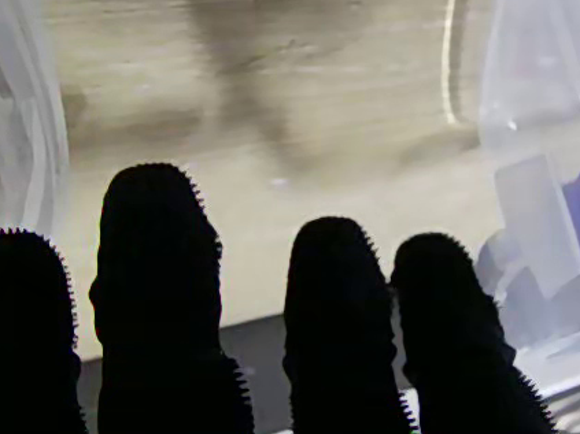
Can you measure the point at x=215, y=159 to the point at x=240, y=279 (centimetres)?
15.1 cm.
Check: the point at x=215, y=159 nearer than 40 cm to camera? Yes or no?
Yes.
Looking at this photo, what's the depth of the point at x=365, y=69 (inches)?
6.4 in.
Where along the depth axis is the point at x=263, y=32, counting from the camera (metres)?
0.138 m.
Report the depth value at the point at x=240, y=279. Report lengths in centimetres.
33.9 cm.
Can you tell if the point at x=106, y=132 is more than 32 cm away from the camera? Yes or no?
No.
